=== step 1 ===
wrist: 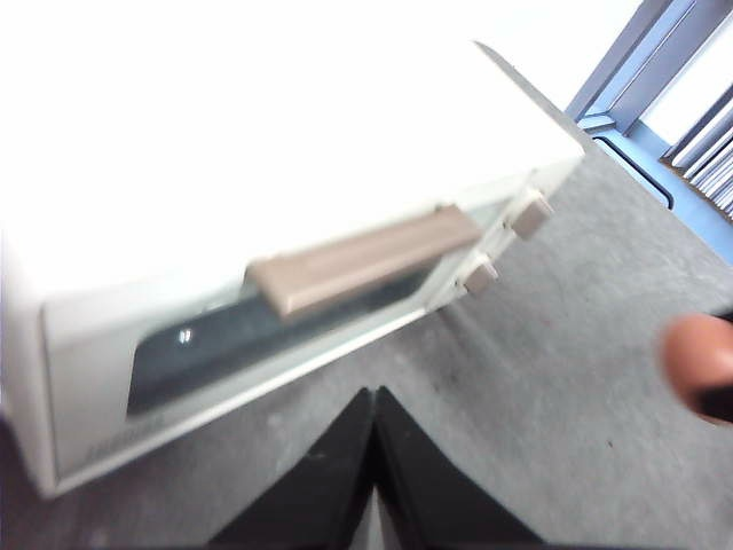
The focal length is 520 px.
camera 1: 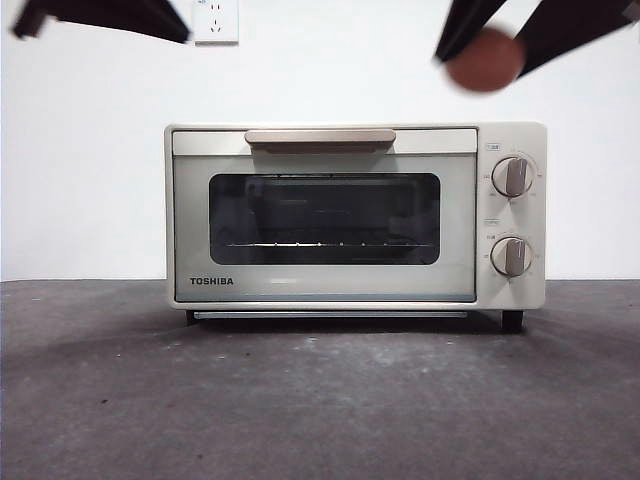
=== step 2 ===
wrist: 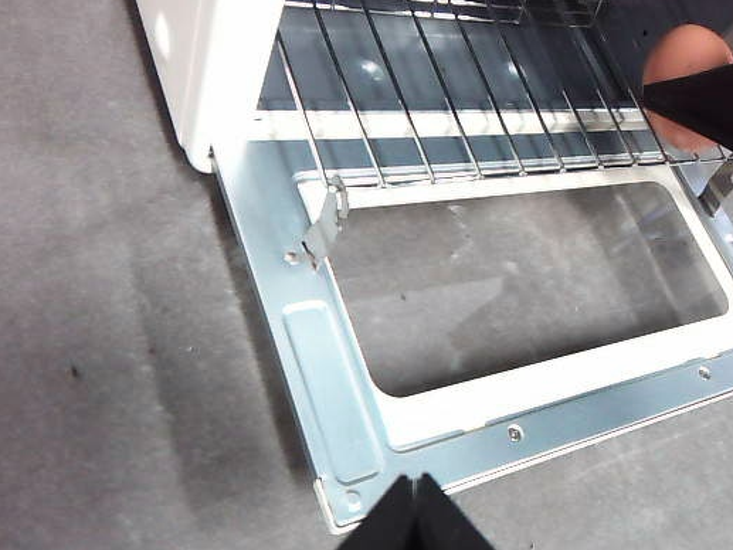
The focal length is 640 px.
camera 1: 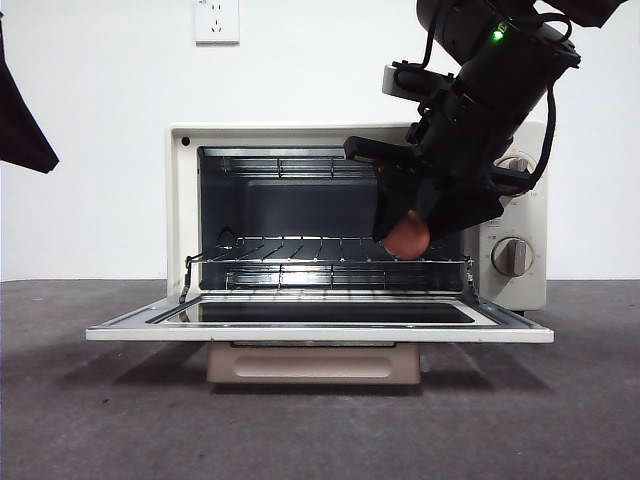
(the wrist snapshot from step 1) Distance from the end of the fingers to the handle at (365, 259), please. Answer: around 12.1 cm
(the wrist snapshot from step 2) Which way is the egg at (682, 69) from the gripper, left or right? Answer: right
